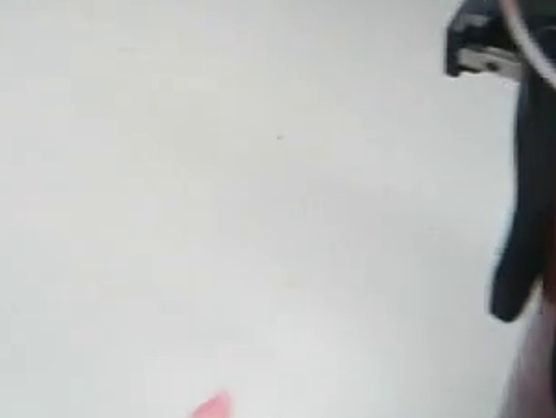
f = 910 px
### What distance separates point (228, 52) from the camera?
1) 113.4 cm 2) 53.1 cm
2

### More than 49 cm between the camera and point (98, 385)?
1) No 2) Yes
1

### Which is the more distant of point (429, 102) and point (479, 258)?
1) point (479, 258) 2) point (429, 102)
2

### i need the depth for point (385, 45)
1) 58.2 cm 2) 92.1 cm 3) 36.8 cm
1

